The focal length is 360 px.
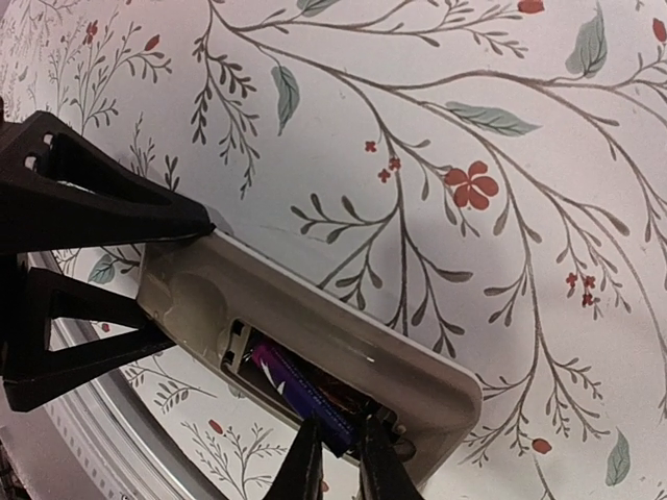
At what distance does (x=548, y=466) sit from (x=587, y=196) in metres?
0.094

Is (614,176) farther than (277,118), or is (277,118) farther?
(277,118)

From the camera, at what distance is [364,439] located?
78 millimetres

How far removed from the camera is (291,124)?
11.9 cm

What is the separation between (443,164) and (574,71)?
0.179ft

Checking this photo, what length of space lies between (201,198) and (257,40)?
0.068 metres

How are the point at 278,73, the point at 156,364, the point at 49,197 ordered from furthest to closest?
the point at 156,364
the point at 278,73
the point at 49,197

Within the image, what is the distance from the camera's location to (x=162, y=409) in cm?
15.8

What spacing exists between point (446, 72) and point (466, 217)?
0.046 m

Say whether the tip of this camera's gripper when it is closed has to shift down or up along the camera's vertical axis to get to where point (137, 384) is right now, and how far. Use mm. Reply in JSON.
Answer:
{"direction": "down", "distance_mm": 23}

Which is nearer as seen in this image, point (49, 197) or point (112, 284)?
point (49, 197)

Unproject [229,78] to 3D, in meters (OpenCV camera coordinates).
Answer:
(-0.042, -0.068, 0.127)

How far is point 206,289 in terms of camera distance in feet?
0.358

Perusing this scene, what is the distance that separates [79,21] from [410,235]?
0.268 m

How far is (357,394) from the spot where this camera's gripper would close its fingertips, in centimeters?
1.2

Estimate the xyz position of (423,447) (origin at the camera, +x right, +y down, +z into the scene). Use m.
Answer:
(0.025, 0.057, 0.088)

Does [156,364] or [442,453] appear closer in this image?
[442,453]

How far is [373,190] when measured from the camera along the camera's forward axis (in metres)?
0.111

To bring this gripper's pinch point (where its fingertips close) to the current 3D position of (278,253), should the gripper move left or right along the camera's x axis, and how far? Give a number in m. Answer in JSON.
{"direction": "left", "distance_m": 0.021}

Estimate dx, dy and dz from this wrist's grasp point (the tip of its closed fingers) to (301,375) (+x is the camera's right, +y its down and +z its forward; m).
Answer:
(-0.011, -0.014, 0.008)

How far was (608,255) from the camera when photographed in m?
0.086

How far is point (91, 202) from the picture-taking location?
0.262ft

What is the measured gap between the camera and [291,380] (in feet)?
0.328

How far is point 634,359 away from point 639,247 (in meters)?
0.037

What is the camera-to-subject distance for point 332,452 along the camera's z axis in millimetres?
73

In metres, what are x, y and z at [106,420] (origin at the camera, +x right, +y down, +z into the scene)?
(-0.151, 0.114, 0.183)

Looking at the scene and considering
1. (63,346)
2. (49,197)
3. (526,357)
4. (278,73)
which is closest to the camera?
(49,197)
